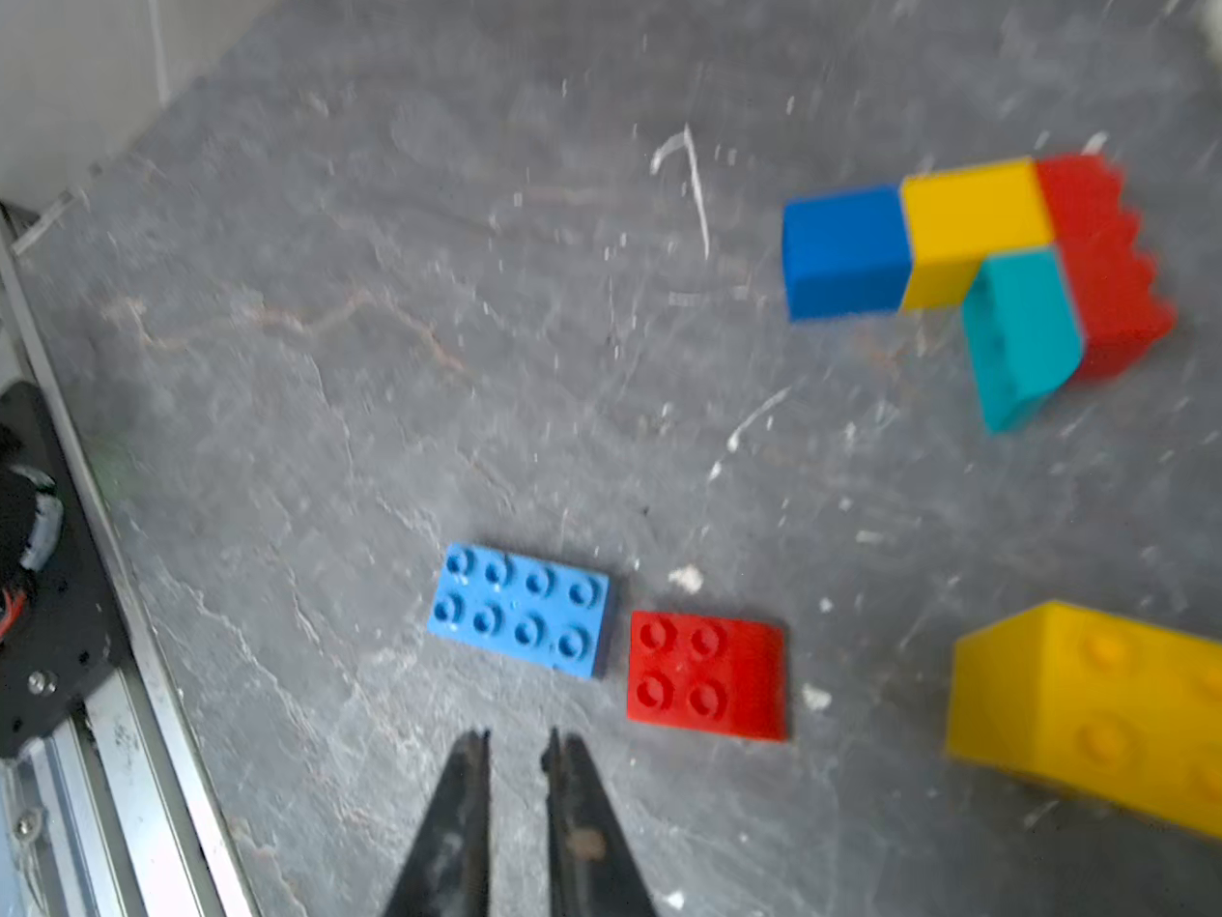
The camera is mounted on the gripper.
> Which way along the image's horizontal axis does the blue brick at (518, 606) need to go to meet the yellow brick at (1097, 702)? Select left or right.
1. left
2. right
2
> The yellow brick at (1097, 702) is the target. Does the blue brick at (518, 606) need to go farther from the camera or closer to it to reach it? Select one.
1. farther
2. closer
2
